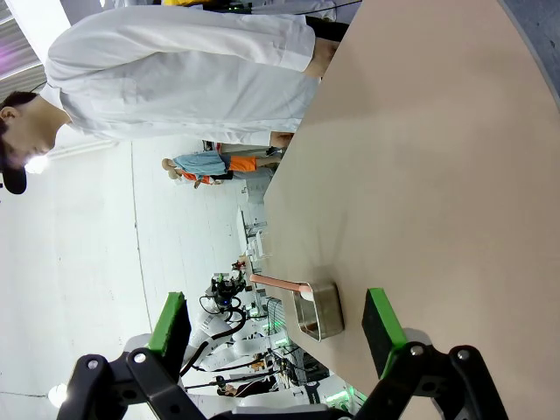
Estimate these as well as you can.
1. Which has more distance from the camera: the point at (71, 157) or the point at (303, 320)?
the point at (71, 157)
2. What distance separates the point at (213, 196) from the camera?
15.5 feet
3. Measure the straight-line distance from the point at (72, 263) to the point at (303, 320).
14.6 feet
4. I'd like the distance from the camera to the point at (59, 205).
13.1 feet
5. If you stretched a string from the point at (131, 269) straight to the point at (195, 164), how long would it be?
5.8 feet
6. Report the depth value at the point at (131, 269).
13.6 feet
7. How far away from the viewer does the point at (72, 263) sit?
12.8 feet
